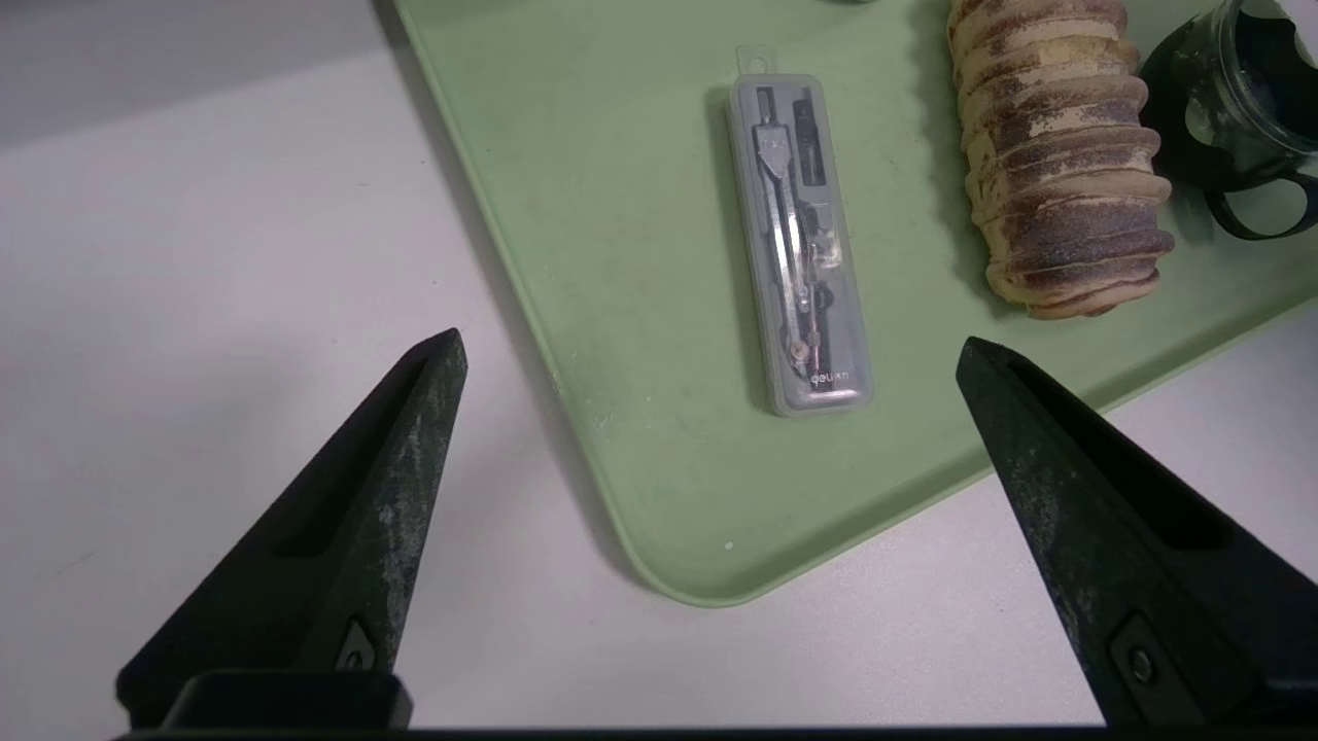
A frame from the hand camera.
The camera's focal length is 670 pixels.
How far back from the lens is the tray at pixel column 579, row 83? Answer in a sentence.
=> The tray at pixel column 579, row 83 is at a depth of 24.0 cm.
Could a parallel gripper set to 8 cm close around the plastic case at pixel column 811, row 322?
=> Yes
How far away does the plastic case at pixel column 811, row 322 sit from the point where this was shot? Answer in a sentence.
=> The plastic case at pixel column 811, row 322 has a depth from the camera of 23.1 cm.
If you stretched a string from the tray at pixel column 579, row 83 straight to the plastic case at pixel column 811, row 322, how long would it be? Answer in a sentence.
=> In the real scene, the tray at pixel column 579, row 83 and the plastic case at pixel column 811, row 322 are separated by 12.0 cm, point to point.
